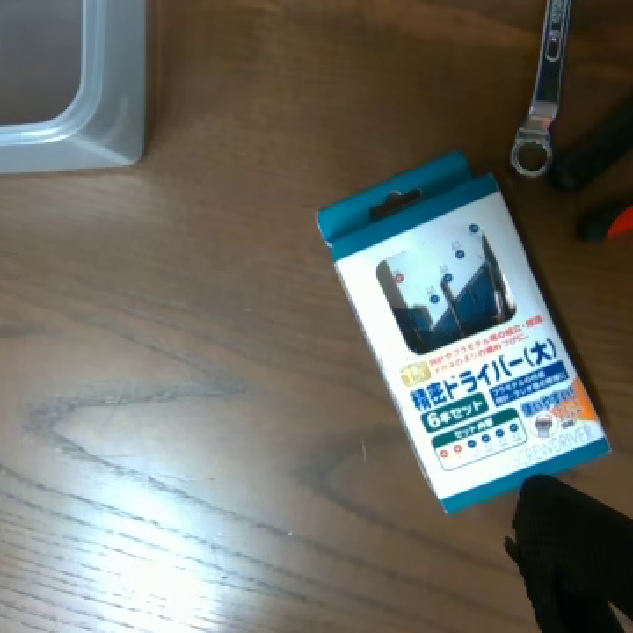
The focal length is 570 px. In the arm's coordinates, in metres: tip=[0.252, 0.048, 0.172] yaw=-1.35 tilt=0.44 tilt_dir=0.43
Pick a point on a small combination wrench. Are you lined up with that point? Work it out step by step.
Small combination wrench: pixel (545, 88)
Spot straight below the gripper: (280, 385)
Error right in the picture ≈ 0.120 m
Error up in the picture ≈ 0.137 m
Picture right, in the arm's axes = (cos(yaw), sin(yaw)) = (cos(-1.35), sin(-1.35)) = (0.219, -0.976)
Picture up, in the arm's axes = (-sin(yaw), cos(yaw)) = (0.976, 0.219)
Move = error right × picture right + error up × picture up = 0.120 × (0.219, -0.976) + 0.137 × (0.976, 0.219) = (0.160, -0.087) m
Goal = tip + move = (0.252, 0.048) + (0.160, -0.087) = (0.412, -0.039) m
Length of the move = √(0.160² + (-0.087)²) = 0.182 m
Lined up (within 0.02 m)? 0.182 ≥ 0.02, so no
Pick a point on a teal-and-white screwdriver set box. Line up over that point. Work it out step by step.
Teal-and-white screwdriver set box: pixel (466, 334)
Spot straight below the gripper: (280, 385)
Error right in the picture ≈ 0.082 m
Error up in the picture ≈ 0.027 m
Picture right, in the arm's axes = (cos(yaw), sin(yaw)) = (cos(-1.35), sin(-1.35)) = (0.219, -0.976)
Picture up, in the arm's axes = (-sin(yaw), cos(yaw)) = (0.976, 0.219)
Move = error right × picture right + error up × picture up = 0.082 × (0.219, -0.976) + 0.027 × (0.976, 0.219) = (0.044, -0.074) m
Goal = tip + move = (0.252, 0.048) + (0.044, -0.074) = (0.296, -0.026) m
Length of the move = √(0.044² + (-0.074)²) = 0.086 m
Lined up to begin with (within 0.02 m)? 0.086 ≥ 0.02, so no
